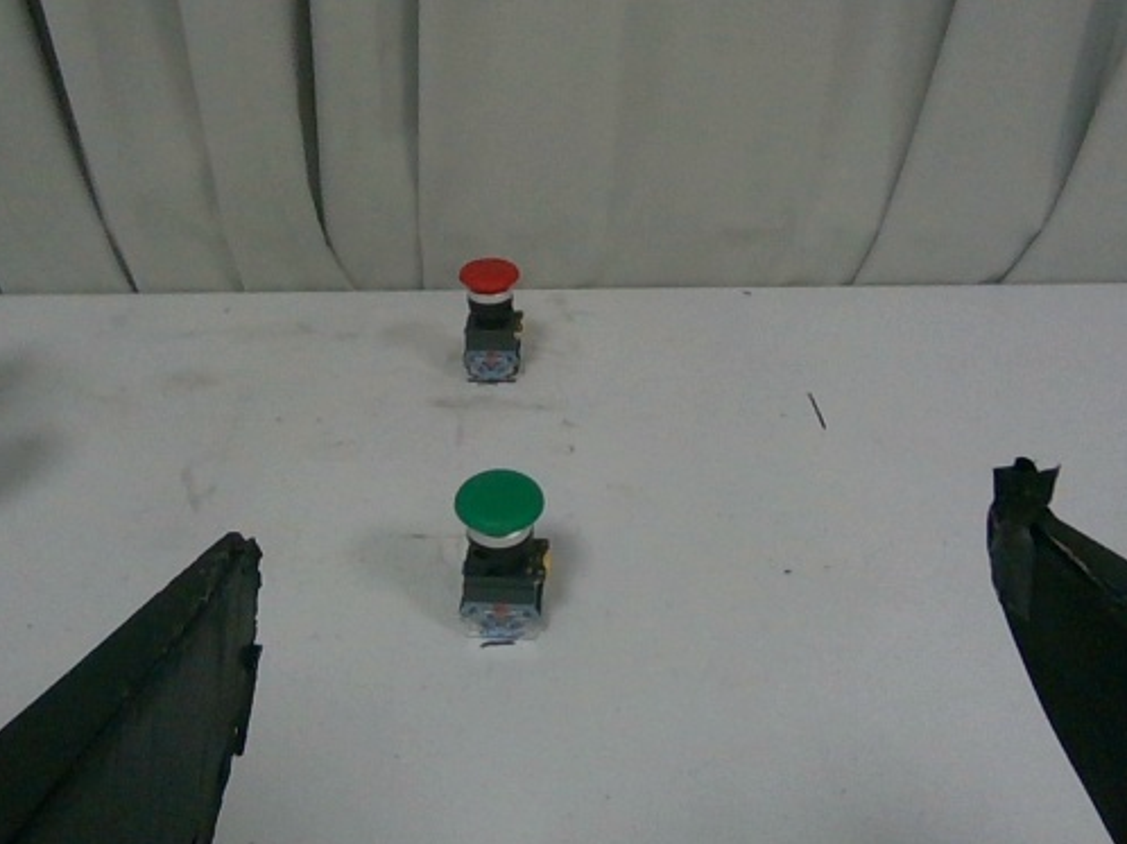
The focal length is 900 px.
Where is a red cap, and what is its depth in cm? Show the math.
Location: (494, 277)
Opposite edges: (460, 277), (519, 277)
Span in pixels = 519 - 460 = 59 px
Actual span ≈ 3.7 cm
Depth = focal length × actual span / span in pixels = 900 × 3.7 / 59 = 56.4 cm
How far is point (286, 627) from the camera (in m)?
0.422
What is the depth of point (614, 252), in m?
0.679
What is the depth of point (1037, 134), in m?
0.614
